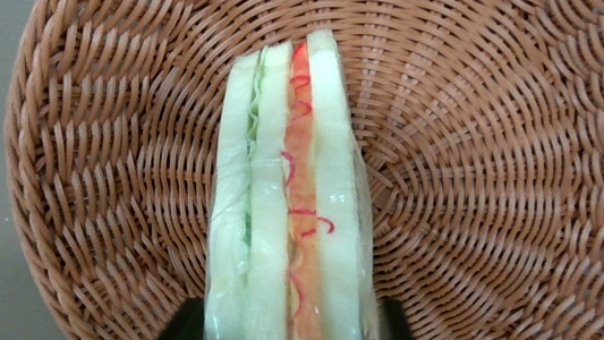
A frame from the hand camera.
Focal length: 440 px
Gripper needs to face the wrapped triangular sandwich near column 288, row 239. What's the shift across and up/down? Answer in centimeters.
Left by 0.1 cm; up by 3.6 cm.
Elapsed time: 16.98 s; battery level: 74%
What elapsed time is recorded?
16.98 s
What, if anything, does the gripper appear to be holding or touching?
Apparently a wrapped sandwich.
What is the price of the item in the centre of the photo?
The photo does not show this.
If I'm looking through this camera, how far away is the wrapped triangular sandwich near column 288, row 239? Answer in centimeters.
14.0 cm.
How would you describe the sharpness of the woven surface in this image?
The woven surface is reasonably clear, although the image is slightly soft overall.
